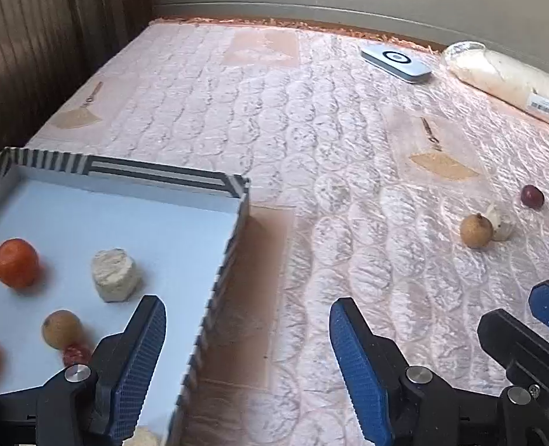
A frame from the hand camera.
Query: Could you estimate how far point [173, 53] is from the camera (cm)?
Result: 45.4 cm.
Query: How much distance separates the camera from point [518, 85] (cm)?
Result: 39.0 cm.
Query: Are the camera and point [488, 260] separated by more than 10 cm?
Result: Yep.
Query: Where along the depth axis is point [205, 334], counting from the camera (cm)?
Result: 17.1 cm.
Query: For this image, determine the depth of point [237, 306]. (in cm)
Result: 21.1 cm.
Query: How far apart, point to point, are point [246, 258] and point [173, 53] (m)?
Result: 0.363 m.
